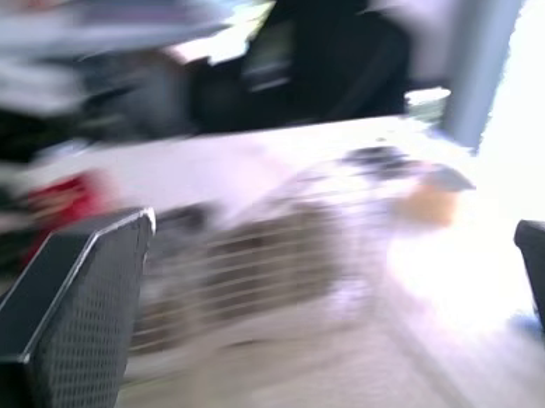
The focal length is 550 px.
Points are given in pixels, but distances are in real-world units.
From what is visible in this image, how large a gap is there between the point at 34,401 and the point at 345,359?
0.431 m

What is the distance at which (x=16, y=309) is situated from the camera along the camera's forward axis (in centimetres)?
6.7

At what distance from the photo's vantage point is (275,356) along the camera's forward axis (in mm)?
468

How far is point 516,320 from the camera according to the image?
0.515 metres

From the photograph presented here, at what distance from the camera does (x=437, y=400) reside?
43.8 centimetres

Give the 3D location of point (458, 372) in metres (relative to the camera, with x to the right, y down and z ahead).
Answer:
(0.160, 0.145, 0.462)

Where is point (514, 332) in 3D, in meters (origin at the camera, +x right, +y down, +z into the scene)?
(0.227, 0.121, 0.501)

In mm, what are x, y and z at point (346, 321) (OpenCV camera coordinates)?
(66, 106, 488)

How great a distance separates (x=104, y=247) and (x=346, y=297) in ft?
1.327

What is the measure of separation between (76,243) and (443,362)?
450 mm

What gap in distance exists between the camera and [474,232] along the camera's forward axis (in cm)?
64.5

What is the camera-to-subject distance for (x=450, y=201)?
2.142ft

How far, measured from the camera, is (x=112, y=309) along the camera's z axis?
84 mm

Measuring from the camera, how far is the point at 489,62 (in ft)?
3.690

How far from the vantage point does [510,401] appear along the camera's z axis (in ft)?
1.431
